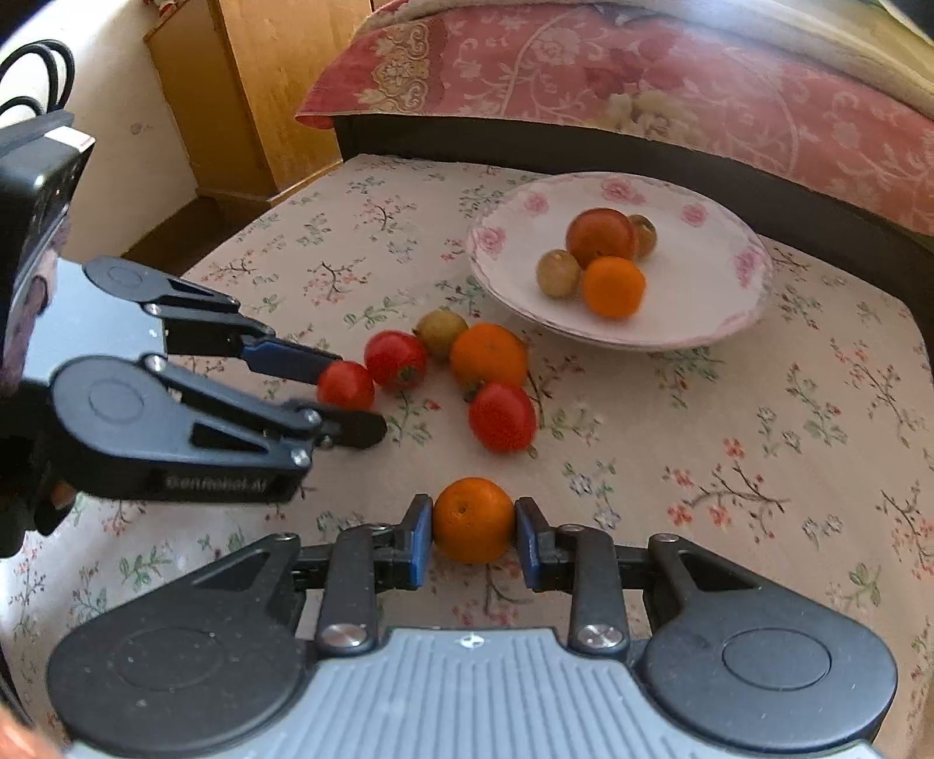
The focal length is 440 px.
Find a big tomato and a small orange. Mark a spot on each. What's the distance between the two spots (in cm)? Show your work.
Big tomato: at (600, 236), depth ≈ 21.7 cm
Small orange: at (473, 519), depth ≈ 13.0 cm
Difference in the image plane ≈ 14.5 cm
Depth difference = 21.7 − 13.0 = 8.7 cm
Straight-line distance = √(difference in the image plane² + depth difference²) = √(14.5² + 8.7²) = 16.9 cm
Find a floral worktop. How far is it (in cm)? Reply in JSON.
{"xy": [730, 420], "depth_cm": 18.1}
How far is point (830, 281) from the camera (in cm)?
22.4
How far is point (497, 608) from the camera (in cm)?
15.0
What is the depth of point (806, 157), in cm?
20.2
